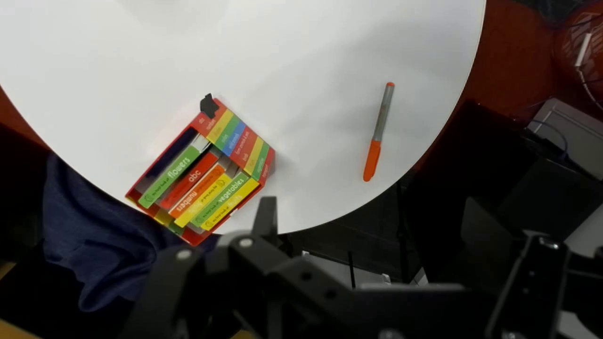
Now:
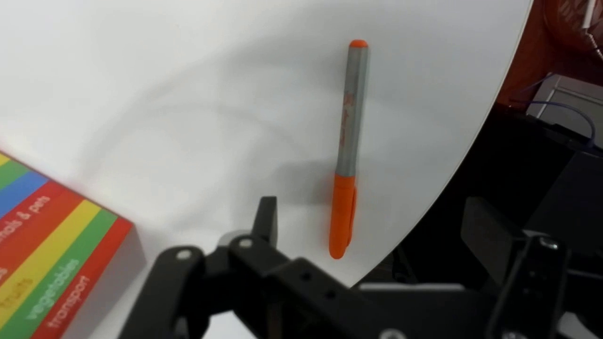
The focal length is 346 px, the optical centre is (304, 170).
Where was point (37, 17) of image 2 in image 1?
[265, 58]
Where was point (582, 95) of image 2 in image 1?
[571, 119]
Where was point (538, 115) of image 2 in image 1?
[535, 130]
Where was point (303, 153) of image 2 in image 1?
[359, 127]
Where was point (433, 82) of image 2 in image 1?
[422, 102]
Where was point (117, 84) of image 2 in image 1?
[287, 87]
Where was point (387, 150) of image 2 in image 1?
[397, 131]
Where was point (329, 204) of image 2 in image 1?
[366, 153]
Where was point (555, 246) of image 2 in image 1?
on the gripper
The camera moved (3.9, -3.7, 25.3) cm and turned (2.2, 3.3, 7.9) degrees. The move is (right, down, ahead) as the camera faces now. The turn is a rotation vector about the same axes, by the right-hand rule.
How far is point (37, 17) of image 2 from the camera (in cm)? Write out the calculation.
In image 1: (265, 58)
Lens distortion: small
Corrected for the turn = (265, 58) rotated by (-2.2, -3.3, -7.9) degrees = (231, 79)
Parallax in x = 231 − 37 = 194 px
Pixels from centre = 231 − 304 = -73 px
Depth = (focal length × move right − pixels from centre × move ahead) / parallax = (346 × 3.9 − (-73) × 25.3) / 194 = (1349.4 − (-1846.9)) / 194 = 3196.3 / 194 = 16.5 cm
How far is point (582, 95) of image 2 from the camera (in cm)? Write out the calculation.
In image 1: (571, 119)
Lens distortion: small
Corrected for the turn = (571, 119) rotated by (-2.2, -3.3, -7.9) degrees = (531, 101)
Parallax in x = 531 − 582 = -51 px
Pixels from centre = 531 − 304 = 227 px
Depth = (focal length × move right − pixels from centre × move ahead) / parallax = (346 × 3.9 − 227 × 25.3) / (-51) = (1349.4 − 5743.1) / (-51) = -4393.7 / (-51) = 86.2 cm
